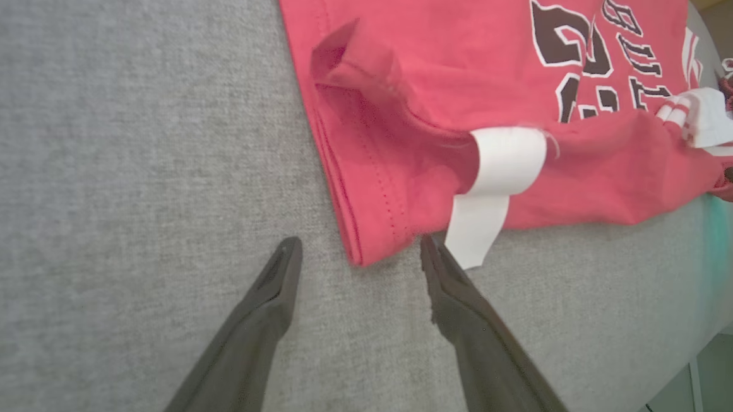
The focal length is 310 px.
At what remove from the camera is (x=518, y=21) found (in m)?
0.159

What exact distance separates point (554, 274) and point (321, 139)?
5.46 inches

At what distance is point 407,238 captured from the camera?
0.114m

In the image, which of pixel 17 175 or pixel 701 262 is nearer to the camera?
pixel 17 175

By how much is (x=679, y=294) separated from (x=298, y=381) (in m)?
0.313

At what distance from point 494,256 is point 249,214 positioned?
0.352 ft

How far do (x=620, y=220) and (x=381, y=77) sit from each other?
16.9 cm

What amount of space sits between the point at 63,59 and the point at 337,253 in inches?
3.81

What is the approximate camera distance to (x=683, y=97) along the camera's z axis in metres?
0.209

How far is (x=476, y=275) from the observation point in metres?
0.135

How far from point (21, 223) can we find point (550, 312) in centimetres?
20.9

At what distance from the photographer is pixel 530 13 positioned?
0.167m

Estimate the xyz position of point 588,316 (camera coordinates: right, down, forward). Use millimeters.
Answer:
(128, 64, 174)

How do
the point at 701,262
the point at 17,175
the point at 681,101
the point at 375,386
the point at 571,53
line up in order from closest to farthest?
the point at 17,175 → the point at 375,386 → the point at 571,53 → the point at 681,101 → the point at 701,262

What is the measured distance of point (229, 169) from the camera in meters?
0.095

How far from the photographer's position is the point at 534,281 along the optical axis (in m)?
0.153

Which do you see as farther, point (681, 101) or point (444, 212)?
point (681, 101)

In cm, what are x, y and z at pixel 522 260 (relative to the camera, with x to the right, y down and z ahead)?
(7.5, 2.6, 14.9)

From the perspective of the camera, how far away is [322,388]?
0.102m

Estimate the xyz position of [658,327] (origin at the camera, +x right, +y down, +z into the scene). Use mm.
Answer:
(221, 92, 223)

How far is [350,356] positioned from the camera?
10.7 cm

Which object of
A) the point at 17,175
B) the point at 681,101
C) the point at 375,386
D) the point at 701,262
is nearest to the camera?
the point at 17,175

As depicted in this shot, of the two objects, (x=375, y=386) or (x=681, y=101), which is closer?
(x=375, y=386)
